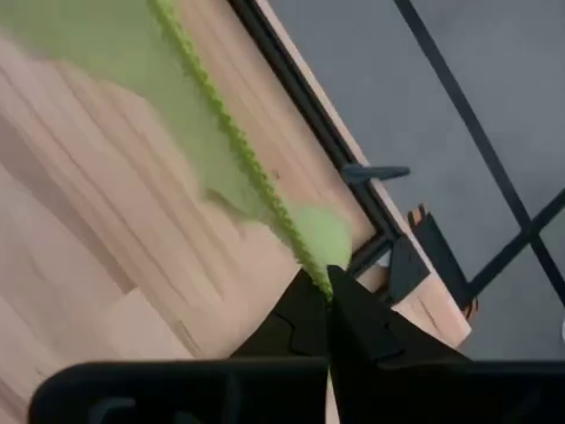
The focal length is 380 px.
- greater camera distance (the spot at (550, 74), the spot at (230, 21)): The spot at (550, 74)
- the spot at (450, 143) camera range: 62.4 inches
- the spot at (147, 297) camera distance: 15.0 inches
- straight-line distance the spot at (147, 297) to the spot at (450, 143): 59.5 inches
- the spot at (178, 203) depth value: 15.6 inches
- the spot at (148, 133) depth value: 15.3 inches
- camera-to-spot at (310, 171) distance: 17.4 inches
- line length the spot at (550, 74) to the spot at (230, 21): 77.2 inches
